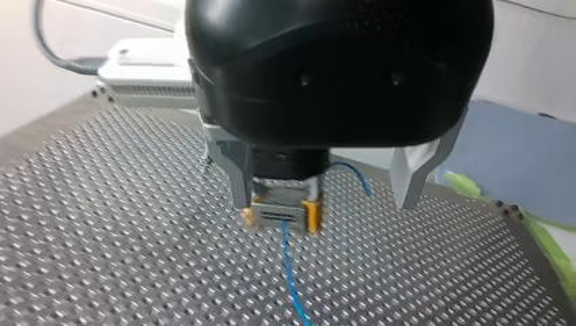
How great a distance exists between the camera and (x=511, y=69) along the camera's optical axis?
1.221 metres

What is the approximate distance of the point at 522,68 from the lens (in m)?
1.215

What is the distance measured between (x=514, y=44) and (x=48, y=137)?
3.913 ft

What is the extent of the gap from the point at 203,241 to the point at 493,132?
34.46 inches

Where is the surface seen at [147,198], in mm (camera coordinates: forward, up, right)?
(518, -33, -180)

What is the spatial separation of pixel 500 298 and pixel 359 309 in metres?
0.214

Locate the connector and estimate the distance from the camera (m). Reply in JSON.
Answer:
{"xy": [281, 212], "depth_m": 0.340}

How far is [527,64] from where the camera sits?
3.962 ft

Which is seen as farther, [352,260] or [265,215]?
[352,260]

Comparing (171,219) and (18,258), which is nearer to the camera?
(18,258)

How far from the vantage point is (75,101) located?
27.55 inches

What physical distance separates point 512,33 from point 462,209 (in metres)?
0.720

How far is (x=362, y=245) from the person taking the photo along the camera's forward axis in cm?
55.2

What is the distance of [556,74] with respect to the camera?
120.9 cm

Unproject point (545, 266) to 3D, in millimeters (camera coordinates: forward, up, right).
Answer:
(631, -144, 386)

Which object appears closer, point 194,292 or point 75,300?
point 75,300

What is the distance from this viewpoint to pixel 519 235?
698 millimetres

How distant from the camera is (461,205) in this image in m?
0.739
